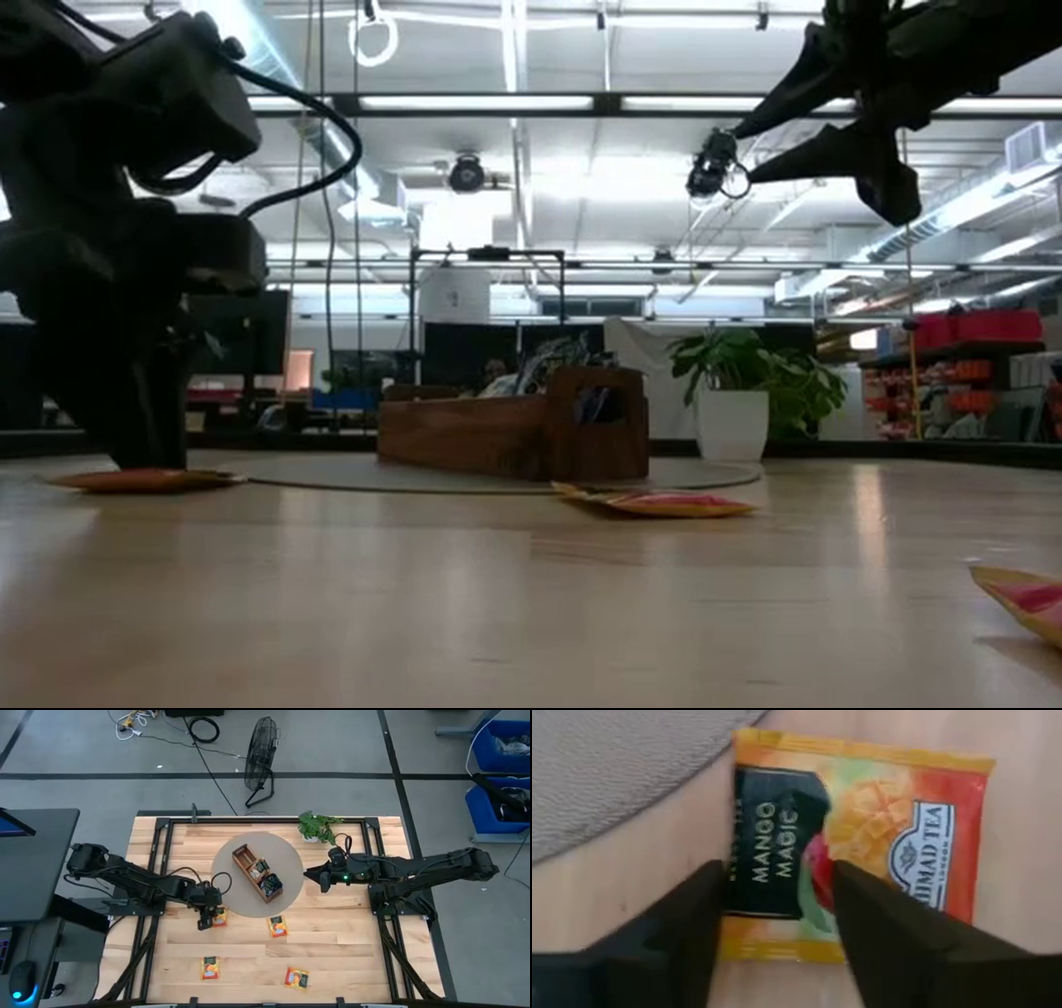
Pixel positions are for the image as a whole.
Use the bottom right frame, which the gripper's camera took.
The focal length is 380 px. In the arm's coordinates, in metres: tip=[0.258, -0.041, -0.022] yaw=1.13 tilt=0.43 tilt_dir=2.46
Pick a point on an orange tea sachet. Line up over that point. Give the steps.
Orange tea sachet: pixel (852, 853)
Spot straight below the gripper: (778, 880)
Offset right in the picture: about 0.015 m
Offset up in the picture: about 0.008 m
Picture right, in the arm's axes = (cos(yaw), sin(yaw)) = (cos(1.13), sin(1.13)) = (0.427, 0.904)
Picture up, in the arm's axes = (-sin(yaw), cos(yaw)) = (-0.904, 0.427)
Move = offset right * picture right + offset up * picture up = 0.015 * (0.427, 0.904) + 0.008 * (-0.904, 0.427) = (-0.001, 0.017) m
Target = tip + move = (0.258, -0.041) + (-0.001, 0.017) = (0.257, -0.024) m
Length of the move = sqrt((-0.001)^2 + 0.017^2) = 0.017 m
Lined up before the move (within 0.02 m)? 0.017 < 0.02, so yes
